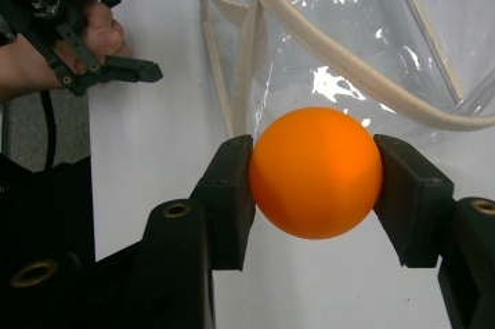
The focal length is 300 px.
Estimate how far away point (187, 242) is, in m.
0.063
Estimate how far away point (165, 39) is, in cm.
35.8
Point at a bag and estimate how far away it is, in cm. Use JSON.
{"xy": [429, 67], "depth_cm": 32.8}
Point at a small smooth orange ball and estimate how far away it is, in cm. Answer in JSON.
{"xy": [314, 166], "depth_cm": 8.7}
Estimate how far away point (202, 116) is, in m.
0.331
